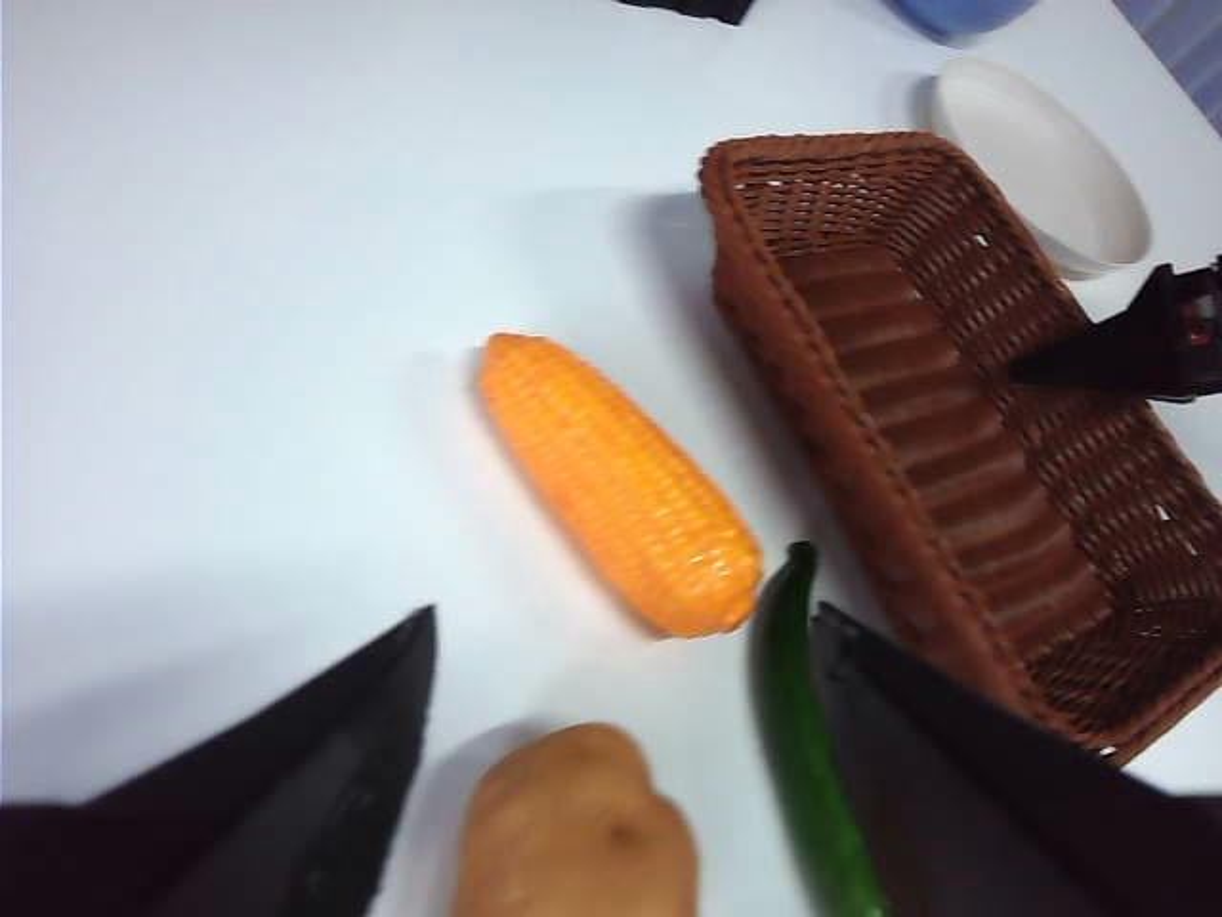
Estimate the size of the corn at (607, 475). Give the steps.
Actual size ≈ 13.6 cm
Opposite edges: (487, 345), (740, 619)
Size in the image = √((740 - 487)² + (619 - 345)²) = 373 px
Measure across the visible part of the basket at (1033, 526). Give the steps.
Actual size ≈ 28.1 cm
Opposite edges: (756, 138), (1168, 726)
Size in the image = √((1168 - 756)² + (726 - 138)²) = 718 px
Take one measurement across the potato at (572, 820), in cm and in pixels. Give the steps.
Actual size ≈ 5.7 cm
Opposite edges: (466, 820), (682, 820)
Size in the image = 682 - 466 = 216 px
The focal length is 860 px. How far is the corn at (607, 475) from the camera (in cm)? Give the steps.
Depth = focal length · actual size / size in the image = 860 · 13.6 / 373 = 31.4 cm
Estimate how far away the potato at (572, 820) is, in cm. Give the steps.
Depth = focal length · actual size / size in the image = 860 · 5.7 / 216 = 22.7 cm
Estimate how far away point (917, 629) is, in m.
0.323
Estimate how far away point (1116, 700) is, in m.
0.314
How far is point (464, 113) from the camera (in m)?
0.425
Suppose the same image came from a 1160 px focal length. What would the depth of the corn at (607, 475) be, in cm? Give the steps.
Depth = focal length · actual size / size in the image = 1160 · 13.6 / 373 = 42.3 cm
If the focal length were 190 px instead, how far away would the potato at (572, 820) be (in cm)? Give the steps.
Depth = focal length · actual size / size in the image = 190 · 5.7 / 216 = 5.0 cm
